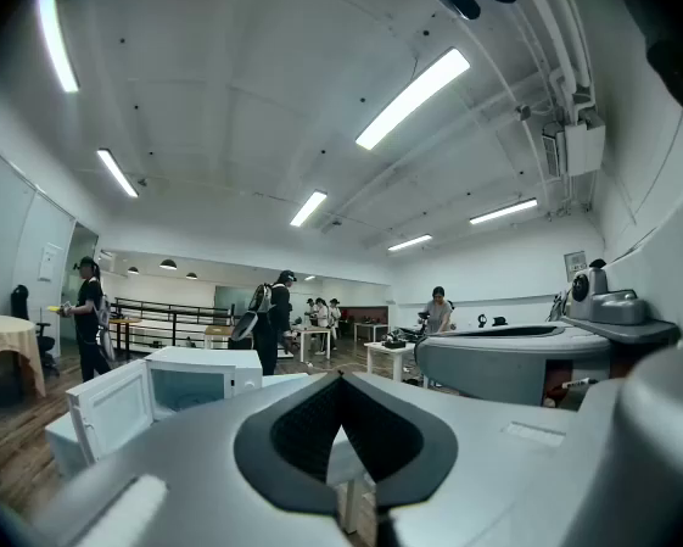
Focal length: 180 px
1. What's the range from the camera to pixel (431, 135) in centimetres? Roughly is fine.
215
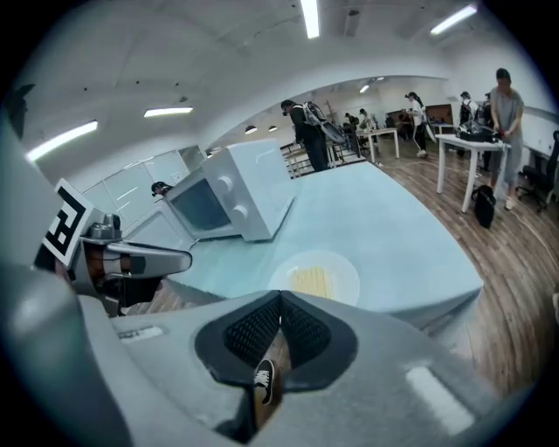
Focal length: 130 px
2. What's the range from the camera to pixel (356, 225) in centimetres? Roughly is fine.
28
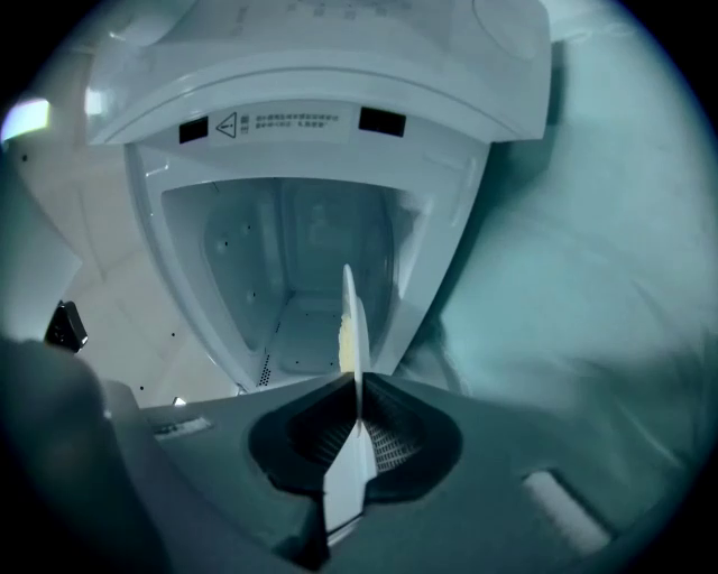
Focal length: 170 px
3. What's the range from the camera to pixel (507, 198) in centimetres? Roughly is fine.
8
